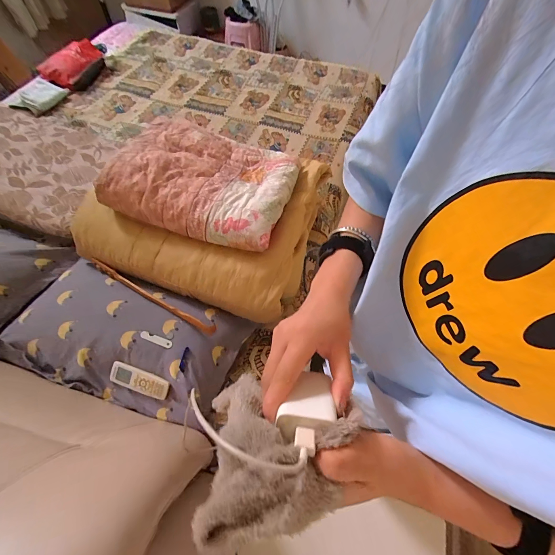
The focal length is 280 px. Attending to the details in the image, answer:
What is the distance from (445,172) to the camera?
0.705ft

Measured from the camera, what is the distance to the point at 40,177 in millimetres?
1059

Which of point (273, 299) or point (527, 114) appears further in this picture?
point (273, 299)

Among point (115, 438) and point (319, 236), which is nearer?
point (115, 438)

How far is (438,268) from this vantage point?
0.775 ft

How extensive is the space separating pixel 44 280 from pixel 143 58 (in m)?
1.696

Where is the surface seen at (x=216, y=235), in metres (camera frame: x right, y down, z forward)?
(-0.169, -0.117, 0.786)

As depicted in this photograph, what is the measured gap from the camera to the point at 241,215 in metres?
0.767

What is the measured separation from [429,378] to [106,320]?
0.789m

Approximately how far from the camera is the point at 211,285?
0.808 meters

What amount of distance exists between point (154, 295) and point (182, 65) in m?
1.722

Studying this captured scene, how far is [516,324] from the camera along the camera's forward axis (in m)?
0.186

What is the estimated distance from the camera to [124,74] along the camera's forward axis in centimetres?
172.8

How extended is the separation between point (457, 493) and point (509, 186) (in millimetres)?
219

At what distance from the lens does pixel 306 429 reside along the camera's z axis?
0.205 meters

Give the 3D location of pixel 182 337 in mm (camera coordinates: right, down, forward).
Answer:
(-256, 162, 766)

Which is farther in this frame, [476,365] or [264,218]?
[264,218]

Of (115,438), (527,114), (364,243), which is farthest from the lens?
(115,438)

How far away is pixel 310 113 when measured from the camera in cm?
155.2

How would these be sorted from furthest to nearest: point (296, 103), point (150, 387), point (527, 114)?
point (296, 103)
point (150, 387)
point (527, 114)

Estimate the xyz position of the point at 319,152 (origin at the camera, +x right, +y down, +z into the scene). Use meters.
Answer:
(0.203, -0.604, 1.373)

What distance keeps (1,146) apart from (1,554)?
1.412 m

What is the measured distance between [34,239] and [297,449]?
125.0cm
